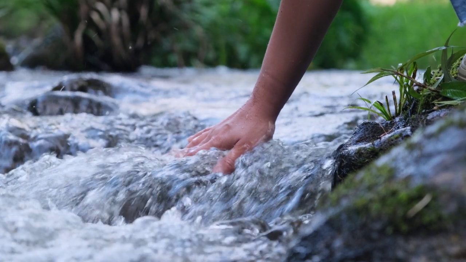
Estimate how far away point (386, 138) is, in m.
1.174
